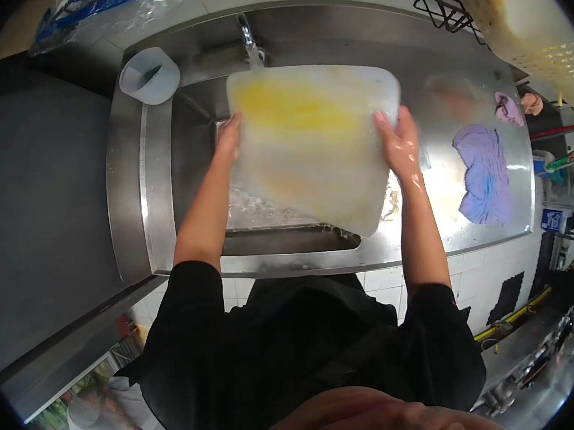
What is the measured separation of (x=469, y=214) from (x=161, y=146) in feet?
3.179

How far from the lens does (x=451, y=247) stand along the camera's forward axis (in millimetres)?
537

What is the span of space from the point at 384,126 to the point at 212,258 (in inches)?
14.02

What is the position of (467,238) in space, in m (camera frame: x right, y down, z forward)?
(0.582, 0.082, 0.532)

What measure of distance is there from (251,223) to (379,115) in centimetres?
71.8

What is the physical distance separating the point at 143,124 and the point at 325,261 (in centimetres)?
68.5

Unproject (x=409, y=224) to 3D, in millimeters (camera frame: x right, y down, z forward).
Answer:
(214, 18, 342)

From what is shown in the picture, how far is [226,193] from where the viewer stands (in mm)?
460

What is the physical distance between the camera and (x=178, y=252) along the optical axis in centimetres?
34.7

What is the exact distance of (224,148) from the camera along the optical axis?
1.521 feet

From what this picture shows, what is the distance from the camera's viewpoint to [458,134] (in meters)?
0.499

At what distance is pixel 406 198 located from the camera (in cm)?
33.2

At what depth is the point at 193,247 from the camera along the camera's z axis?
1.150 ft

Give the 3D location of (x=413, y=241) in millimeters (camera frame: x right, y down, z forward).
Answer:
(220, 49, 339)

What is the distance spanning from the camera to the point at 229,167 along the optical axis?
0.477 m

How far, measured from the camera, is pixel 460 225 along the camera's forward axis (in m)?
0.534
